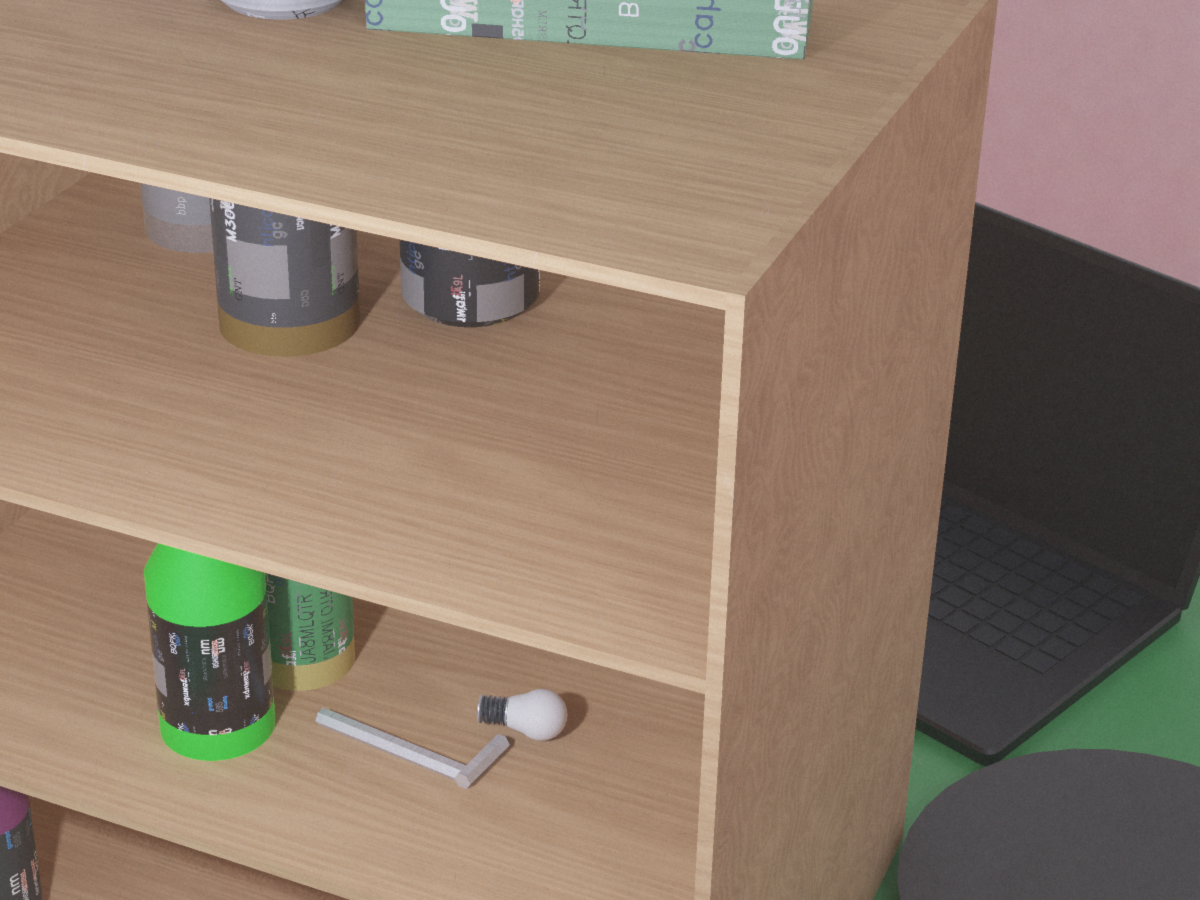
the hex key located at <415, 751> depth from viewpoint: 42 in.
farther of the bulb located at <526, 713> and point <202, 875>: Point <202, 875>.
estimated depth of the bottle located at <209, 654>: 41 in.
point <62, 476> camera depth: 38 in.
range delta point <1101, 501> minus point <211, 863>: 9 in.
